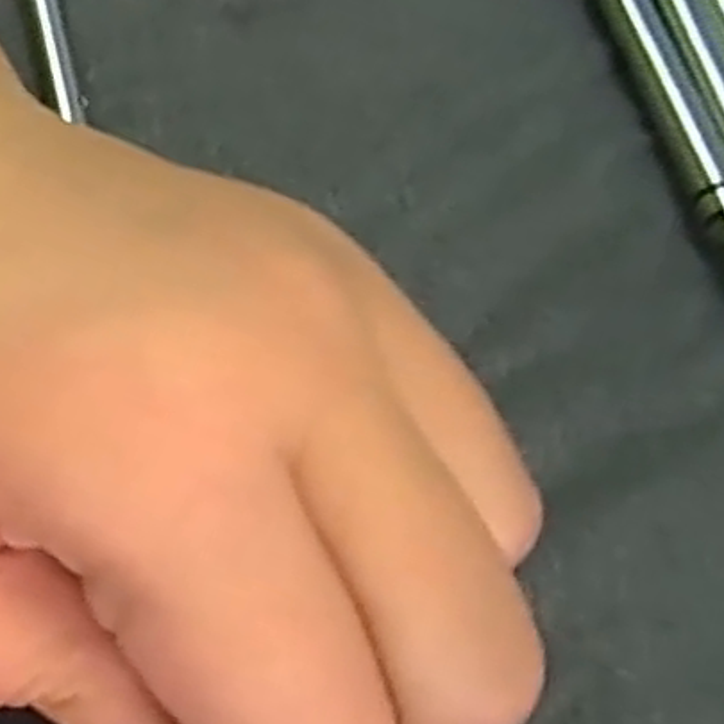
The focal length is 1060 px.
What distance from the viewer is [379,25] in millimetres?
190

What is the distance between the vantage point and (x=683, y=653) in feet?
0.511

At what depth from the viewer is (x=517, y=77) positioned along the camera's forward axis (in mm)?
184

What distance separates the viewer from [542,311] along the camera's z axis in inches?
6.62

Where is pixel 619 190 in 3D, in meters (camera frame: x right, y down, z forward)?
(0.042, -0.029, 0.179)

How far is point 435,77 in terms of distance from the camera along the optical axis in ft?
0.601

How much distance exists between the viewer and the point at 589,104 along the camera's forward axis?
7.27 inches

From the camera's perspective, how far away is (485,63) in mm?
185

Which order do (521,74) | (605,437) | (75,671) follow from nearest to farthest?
1. (75,671)
2. (605,437)
3. (521,74)

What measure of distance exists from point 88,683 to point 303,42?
4.51 inches

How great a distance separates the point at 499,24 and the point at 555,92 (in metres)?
0.017

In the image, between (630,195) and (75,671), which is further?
(630,195)

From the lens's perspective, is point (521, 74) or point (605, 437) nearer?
point (605, 437)

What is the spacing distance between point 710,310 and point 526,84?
0.048 m

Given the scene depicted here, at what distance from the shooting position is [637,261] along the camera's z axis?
175mm

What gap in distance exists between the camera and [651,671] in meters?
0.155

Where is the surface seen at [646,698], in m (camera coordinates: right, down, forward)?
(0.036, 0.043, 0.153)

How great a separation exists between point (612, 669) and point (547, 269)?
0.187 ft

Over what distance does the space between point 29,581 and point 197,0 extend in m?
0.114

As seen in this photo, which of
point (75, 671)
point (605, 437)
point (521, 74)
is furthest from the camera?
point (521, 74)

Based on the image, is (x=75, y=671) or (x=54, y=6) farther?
(x=54, y=6)

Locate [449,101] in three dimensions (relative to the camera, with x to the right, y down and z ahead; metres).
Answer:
(0.015, -0.045, 0.180)
